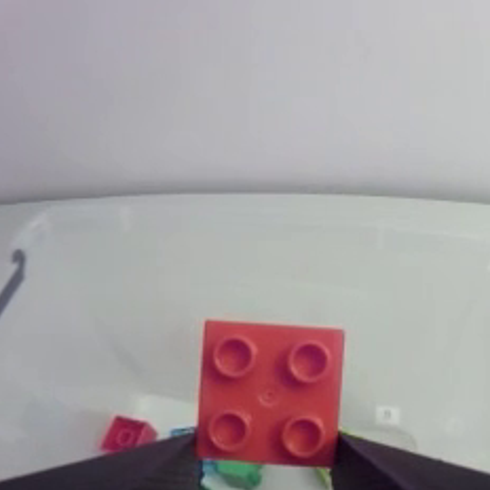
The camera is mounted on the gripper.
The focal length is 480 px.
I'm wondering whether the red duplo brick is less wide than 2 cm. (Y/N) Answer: N
